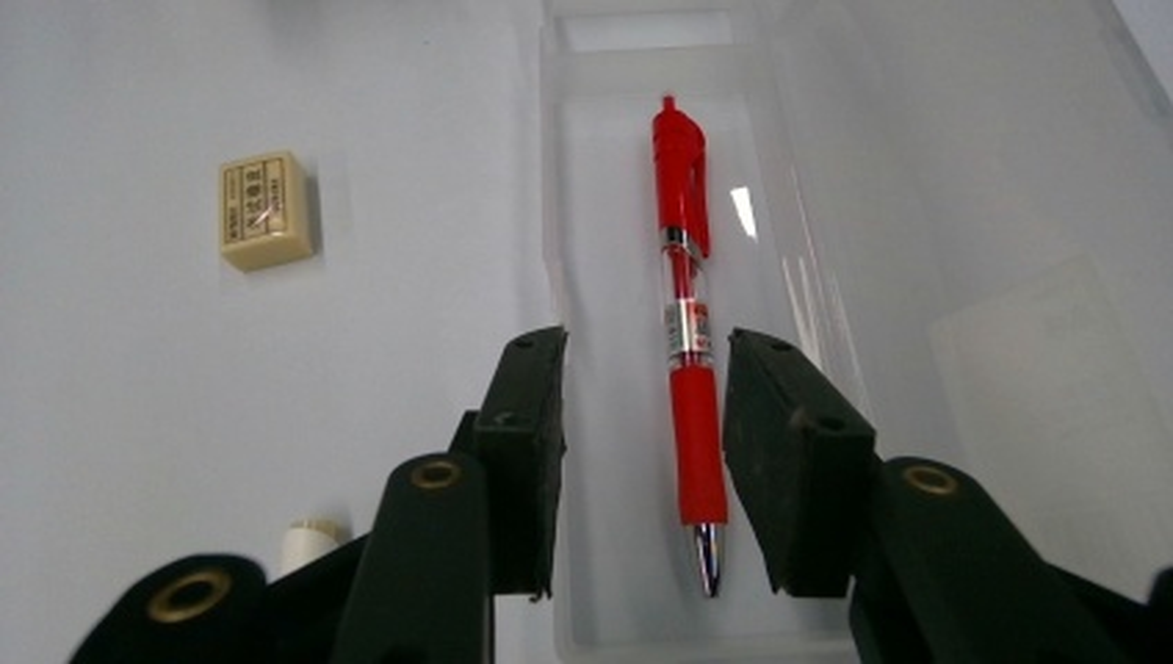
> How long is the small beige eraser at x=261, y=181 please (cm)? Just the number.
3.5
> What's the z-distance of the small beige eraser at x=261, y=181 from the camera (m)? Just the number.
0.180
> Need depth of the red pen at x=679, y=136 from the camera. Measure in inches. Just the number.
7.3
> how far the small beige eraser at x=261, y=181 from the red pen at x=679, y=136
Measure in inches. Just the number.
5.0
